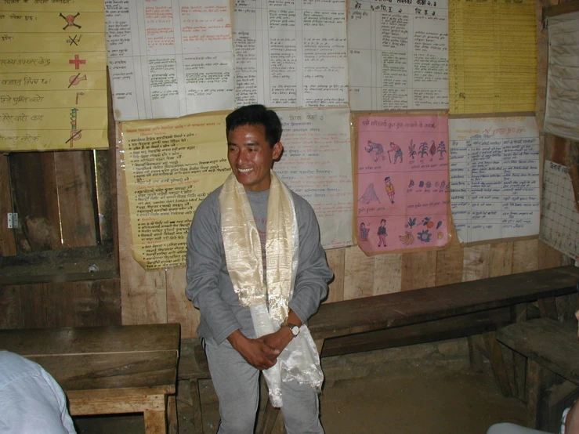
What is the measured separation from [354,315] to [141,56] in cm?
188

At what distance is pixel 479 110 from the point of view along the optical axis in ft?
10.5

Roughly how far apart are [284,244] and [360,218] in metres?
0.91

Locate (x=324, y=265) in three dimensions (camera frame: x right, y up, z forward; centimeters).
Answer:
(18, -25, 241)

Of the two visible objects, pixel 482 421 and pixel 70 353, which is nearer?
pixel 70 353

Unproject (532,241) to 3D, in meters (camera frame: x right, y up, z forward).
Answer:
(1.82, -0.19, 3.49)

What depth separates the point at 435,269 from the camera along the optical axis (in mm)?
3316

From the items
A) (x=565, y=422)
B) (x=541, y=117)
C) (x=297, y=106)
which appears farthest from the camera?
(x=541, y=117)

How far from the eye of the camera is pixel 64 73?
245cm

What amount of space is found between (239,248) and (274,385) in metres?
0.68

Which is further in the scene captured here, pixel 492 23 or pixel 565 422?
pixel 492 23

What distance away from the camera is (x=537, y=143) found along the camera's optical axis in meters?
3.36

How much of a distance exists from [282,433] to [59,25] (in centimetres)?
248

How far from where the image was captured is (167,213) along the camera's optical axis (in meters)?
2.68

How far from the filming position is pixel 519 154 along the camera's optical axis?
334cm

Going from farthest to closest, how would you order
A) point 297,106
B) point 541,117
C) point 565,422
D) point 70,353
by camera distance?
point 541,117, point 297,106, point 70,353, point 565,422

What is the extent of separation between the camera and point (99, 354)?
2170 millimetres

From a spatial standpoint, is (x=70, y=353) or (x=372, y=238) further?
(x=372, y=238)

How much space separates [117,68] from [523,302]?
299 centimetres

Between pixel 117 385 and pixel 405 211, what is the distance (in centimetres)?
206

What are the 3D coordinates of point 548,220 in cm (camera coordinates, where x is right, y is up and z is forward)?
(191, -3, 344)

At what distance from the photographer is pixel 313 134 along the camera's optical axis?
2.86 m

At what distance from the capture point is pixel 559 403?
9.39ft
